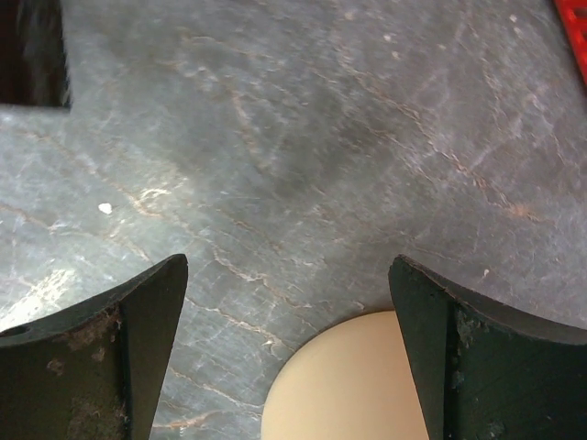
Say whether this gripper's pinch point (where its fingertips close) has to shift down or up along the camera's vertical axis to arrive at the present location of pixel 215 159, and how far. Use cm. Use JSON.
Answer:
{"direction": "up", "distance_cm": 5.5}

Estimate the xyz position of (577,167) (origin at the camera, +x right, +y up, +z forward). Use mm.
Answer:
(212, 40, 264)

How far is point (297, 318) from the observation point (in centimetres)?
28.2

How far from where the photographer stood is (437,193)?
254 millimetres

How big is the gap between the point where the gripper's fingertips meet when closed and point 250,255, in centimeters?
10.4

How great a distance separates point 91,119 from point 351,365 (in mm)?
222

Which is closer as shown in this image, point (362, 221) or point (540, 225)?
point (362, 221)

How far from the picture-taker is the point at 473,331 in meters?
0.083

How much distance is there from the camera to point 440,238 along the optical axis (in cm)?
27.1

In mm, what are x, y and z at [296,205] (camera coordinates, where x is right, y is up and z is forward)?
(3, 10, 239)

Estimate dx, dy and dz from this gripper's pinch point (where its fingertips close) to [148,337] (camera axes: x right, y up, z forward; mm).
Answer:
(-42, -18, -39)

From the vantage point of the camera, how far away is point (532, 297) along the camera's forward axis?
1.042ft

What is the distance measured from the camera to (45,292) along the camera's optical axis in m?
0.237

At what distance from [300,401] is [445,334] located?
0.188m

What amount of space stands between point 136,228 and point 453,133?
0.704ft

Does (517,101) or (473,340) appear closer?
(473,340)

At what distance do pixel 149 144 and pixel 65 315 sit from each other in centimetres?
13.9

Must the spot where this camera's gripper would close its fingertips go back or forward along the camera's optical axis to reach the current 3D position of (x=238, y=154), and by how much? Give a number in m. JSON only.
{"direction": "forward", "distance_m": 0.068}

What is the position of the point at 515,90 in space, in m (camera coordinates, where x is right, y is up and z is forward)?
(0.144, 0.084, 0.229)

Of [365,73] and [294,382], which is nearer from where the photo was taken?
[365,73]

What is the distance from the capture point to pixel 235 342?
283 mm

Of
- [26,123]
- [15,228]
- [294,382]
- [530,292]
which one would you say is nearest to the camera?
[26,123]

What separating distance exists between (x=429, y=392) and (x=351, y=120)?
0.159 meters

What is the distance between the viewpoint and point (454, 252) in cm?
28.0

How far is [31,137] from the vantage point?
7.65 inches

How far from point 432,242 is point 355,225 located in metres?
0.066

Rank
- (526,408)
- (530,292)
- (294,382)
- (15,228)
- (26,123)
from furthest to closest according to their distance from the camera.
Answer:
(530,292), (294,382), (15,228), (26,123), (526,408)
